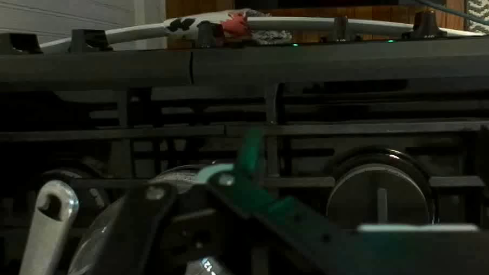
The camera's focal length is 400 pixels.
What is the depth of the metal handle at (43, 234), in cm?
26.7
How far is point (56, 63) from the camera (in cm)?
38.7
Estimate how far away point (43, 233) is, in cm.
27.2
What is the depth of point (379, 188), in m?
0.397
